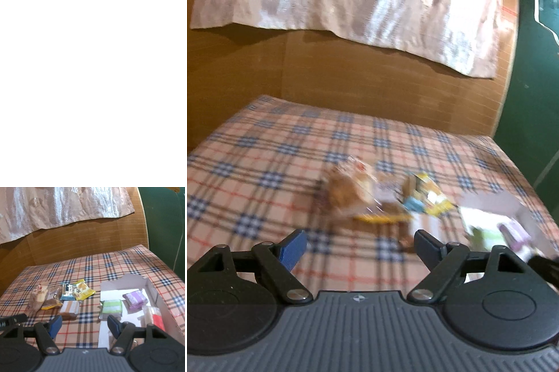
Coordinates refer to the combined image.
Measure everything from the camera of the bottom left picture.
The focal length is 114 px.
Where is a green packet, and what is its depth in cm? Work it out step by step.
Position in the image: (112, 307)
Endpoints: (100, 310), (122, 309)
Size in the image = sqrt((122 - 100)**2 + (310 - 309)**2) = 22 px
Physical size ~ 5.2 cm
Depth = focal length * physical size / size in the image = 114 * 5.2 / 22 = 26.9 cm
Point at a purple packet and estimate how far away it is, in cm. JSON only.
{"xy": [134, 298], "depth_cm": 26.4}
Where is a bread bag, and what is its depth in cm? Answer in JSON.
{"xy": [38, 298], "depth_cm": 31.4}
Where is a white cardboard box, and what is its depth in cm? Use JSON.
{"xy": [165, 307], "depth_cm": 20.0}
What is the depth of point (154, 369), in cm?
3.5
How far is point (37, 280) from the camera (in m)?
0.514
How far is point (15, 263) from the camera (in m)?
0.755
